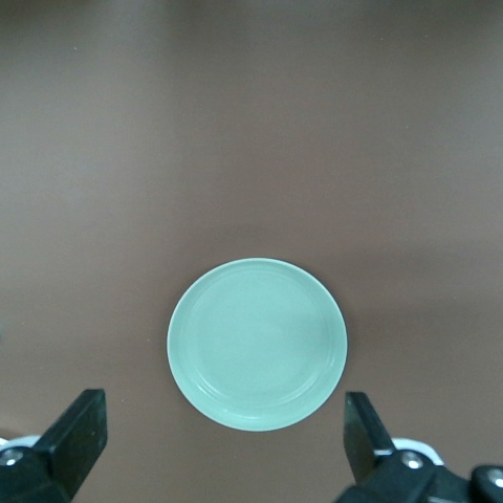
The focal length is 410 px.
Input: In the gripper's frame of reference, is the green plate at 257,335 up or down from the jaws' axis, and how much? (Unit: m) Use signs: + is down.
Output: 0.071
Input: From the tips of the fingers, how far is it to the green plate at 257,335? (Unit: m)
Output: 0.307
